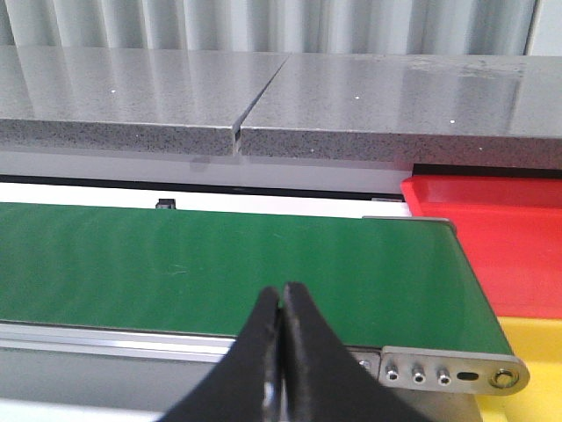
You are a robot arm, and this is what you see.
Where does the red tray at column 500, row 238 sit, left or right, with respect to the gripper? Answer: right
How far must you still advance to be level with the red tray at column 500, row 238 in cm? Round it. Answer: 34
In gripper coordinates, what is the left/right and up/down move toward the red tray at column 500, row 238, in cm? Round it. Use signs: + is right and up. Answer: (24, -14)
